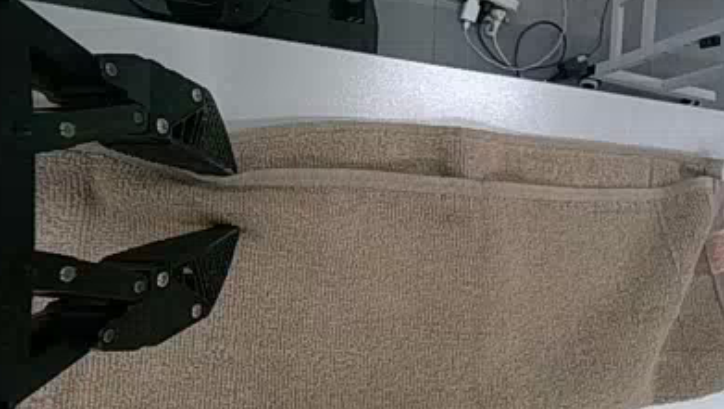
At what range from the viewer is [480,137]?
0.766ft

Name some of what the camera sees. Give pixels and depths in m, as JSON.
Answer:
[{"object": "brown terry-cloth towel", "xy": [454, 293], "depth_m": 0.229}]

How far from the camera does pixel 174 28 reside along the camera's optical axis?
197 mm

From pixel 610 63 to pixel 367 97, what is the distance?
3.876 feet

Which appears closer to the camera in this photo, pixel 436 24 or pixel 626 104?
pixel 626 104

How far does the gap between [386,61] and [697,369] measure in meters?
0.294

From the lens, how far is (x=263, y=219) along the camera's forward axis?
8.03 inches

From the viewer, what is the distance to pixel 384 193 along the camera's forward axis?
22.0 centimetres

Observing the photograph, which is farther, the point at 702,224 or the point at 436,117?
the point at 702,224

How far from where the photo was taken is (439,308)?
0.228 metres

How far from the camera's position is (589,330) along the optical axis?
256mm

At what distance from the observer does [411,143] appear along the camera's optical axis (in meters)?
0.226

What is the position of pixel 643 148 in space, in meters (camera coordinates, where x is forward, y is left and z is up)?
(0.273, -0.196, 0.039)

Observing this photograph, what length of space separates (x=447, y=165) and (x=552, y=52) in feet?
3.968

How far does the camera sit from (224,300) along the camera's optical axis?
7.87 inches

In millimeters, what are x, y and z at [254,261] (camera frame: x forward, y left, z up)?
(204, 54, -29)

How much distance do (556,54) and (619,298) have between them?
3.854 feet

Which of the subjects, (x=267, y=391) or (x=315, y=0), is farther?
(x=315, y=0)
